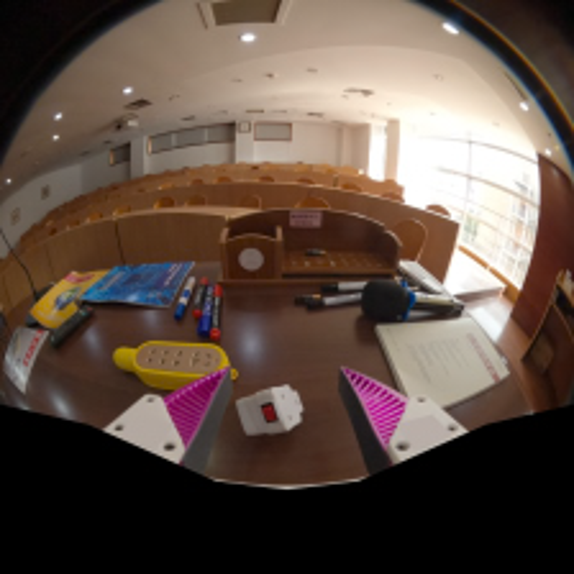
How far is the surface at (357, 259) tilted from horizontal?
About 4°.

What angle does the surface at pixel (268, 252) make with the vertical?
About 4°.

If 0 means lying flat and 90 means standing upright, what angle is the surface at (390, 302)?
About 65°.

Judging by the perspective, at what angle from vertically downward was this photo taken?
About 59°.

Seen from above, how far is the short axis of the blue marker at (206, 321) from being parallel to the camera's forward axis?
About 77°.

